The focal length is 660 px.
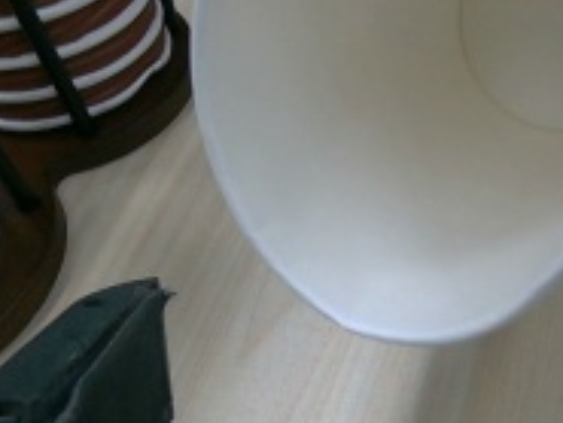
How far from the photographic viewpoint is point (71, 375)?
7.3 cm

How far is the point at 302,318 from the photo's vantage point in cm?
21.1

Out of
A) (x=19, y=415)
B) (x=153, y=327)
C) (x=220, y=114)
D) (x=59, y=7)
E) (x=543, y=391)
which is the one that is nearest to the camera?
(x=19, y=415)

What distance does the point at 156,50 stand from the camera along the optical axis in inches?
10.74

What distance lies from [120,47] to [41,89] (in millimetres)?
31

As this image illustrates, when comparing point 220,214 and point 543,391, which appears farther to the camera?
point 220,214

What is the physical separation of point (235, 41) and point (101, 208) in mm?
151

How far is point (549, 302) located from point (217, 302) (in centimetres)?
10.7

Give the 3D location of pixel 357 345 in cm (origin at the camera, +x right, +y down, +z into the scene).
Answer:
(2.4, 4.1, 20.1)

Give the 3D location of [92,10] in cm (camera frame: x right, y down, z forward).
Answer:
(-6.3, -6.8, 24.1)

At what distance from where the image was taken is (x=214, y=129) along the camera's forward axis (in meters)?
0.119

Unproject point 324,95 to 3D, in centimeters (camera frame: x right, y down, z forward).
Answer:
(0.9, -2.2, 13.1)

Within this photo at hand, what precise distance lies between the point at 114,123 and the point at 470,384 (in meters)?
0.165

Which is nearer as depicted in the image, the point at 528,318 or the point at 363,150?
the point at 363,150

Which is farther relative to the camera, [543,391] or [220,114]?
[543,391]

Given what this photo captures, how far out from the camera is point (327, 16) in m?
0.128

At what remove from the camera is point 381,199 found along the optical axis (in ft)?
0.428

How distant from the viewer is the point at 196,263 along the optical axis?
0.761ft

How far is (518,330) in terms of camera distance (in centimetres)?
19.5

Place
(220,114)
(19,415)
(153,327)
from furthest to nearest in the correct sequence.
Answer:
1. (220,114)
2. (153,327)
3. (19,415)

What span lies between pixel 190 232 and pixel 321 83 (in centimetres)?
12.2

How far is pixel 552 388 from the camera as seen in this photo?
0.595ft

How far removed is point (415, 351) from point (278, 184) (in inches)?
3.81
